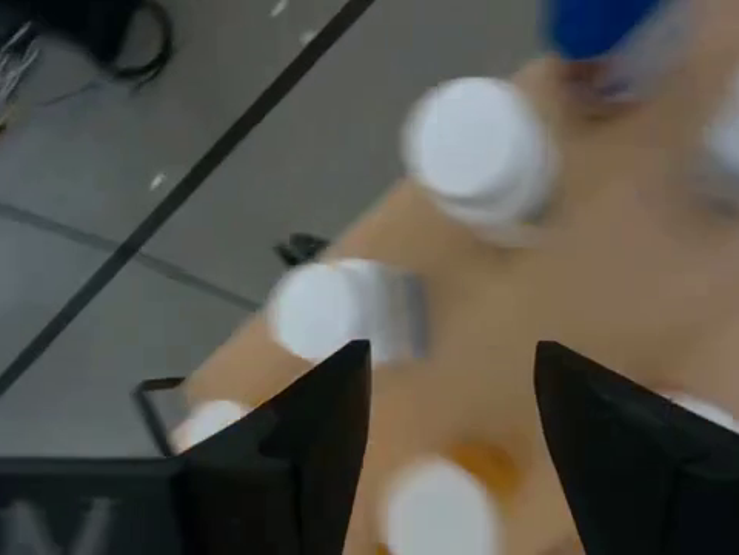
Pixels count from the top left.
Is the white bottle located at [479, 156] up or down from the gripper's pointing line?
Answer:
up
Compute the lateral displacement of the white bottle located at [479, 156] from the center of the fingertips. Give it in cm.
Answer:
right 1.1
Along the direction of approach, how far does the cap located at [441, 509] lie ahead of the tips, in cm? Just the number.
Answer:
4.9
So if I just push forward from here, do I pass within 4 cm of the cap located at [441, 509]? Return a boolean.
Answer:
False
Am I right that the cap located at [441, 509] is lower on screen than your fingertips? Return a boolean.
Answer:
True
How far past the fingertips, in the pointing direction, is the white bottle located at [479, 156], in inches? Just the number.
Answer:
2.9
